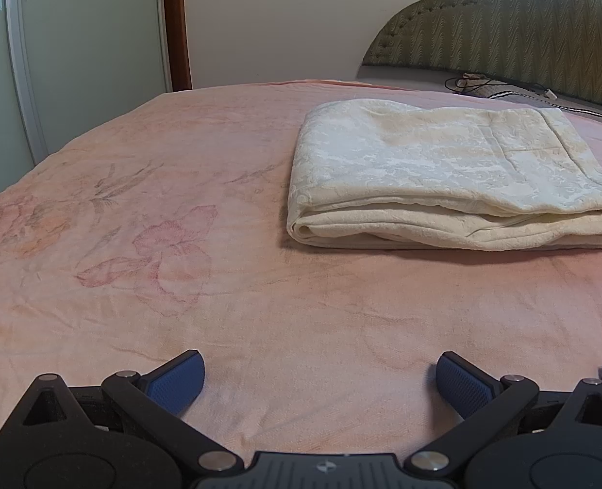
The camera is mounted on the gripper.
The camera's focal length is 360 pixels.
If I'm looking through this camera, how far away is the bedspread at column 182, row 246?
Around 8.3 in.

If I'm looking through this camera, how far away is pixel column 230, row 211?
Around 9.6 in.

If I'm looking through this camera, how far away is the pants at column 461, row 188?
Around 7.4 in.

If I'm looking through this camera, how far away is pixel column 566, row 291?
Around 6.7 in.

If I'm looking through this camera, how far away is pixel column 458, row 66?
Around 47.0 in.

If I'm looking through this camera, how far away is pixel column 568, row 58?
Around 41.0 in.

